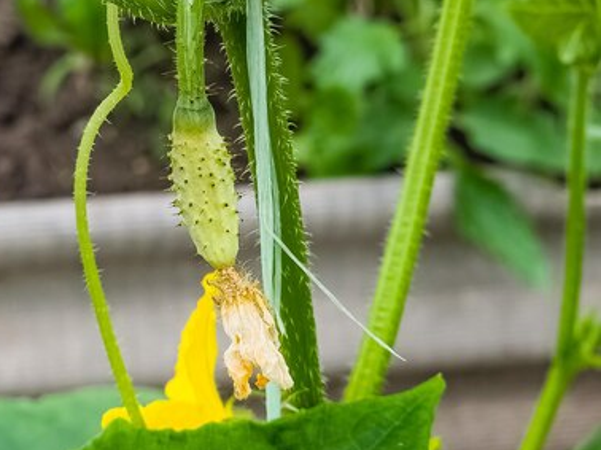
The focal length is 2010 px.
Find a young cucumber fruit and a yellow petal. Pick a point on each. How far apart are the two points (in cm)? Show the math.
Young cucumber fruit: at (204, 183), depth: about 40.9 cm
Yellow petal: at (188, 380), depth: about 49.7 cm
Gap in the image plane: about 5.3 cm
Depth gap = 49.7 - 40.9 = 8.8 cm
Straight-line distance = sqrt(gap in the image plane^2 + depth gap^2) = sqrt(5.3^2 + 8.8^2) = 10.3 cm
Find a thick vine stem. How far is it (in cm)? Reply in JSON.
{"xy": [290, 213], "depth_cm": 45.5}
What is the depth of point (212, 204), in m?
0.409
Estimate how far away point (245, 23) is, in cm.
43.8
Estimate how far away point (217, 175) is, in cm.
40.9
